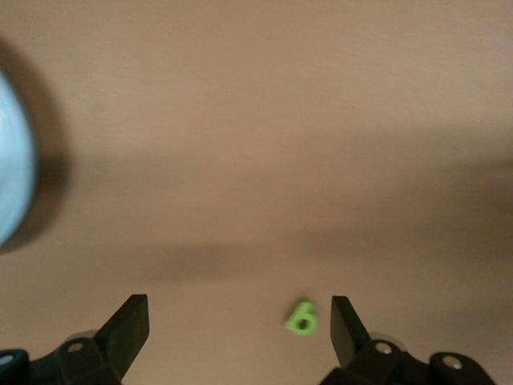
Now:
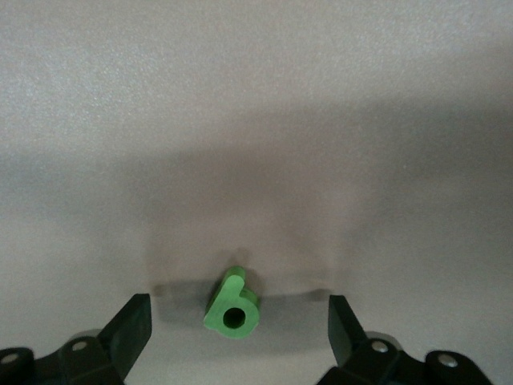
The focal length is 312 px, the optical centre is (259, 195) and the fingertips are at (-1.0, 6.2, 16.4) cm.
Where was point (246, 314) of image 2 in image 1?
[309, 322]
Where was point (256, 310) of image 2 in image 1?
[316, 320]
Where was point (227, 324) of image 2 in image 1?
[297, 327]
